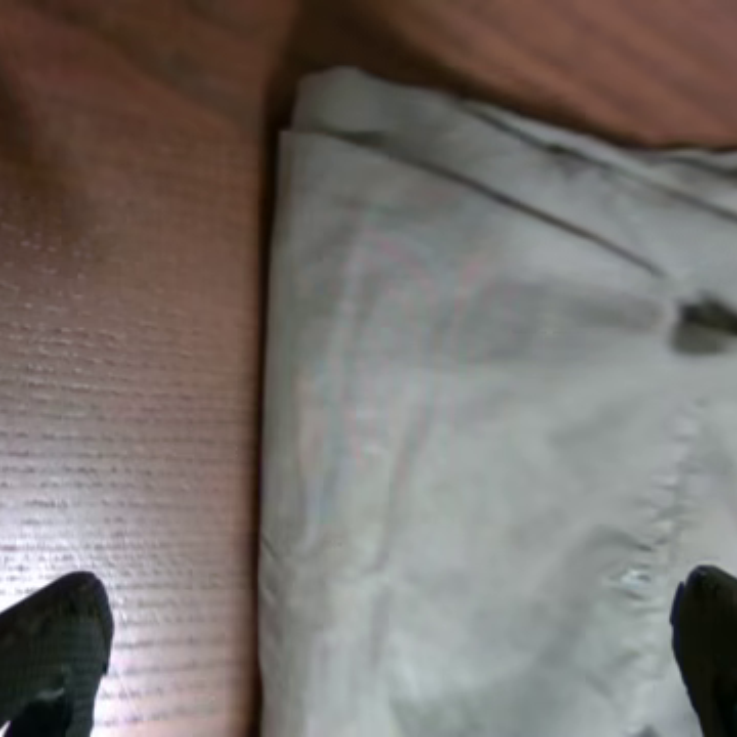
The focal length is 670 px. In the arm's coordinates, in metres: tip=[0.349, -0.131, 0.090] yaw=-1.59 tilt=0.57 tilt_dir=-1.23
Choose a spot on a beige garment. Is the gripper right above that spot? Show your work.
Beige garment: pixel (555, 437)
Going straight down, the gripper lands at: (195, 407)
Gap right in the picture ~ 0.133 m
Gap up in the picture ~ -0.032 m
Picture right, in the arm's axes = (cos(yaw), sin(yaw)) = (cos(-1.59), sin(-1.59)) = (-0.019, -1.000)
Picture up, in the arm's axes = (-sin(yaw), cos(yaw)) = (1.000, -0.019)
Move = gap right * picture right + gap up * picture up = 0.133 * (-0.019, -1.000) + (-0.032) * (1.000, -0.019) = (-0.035, -0.132) m
New position = tip + move = (0.349, -0.131) + (-0.035, -0.132) = (0.314, -0.263) m
Length of the move = sqrt((-0.035)**2 + (-0.132)**2) = 0.137 m
Lined up (within 0.02 m)? 0.137 >= 0.02, so no
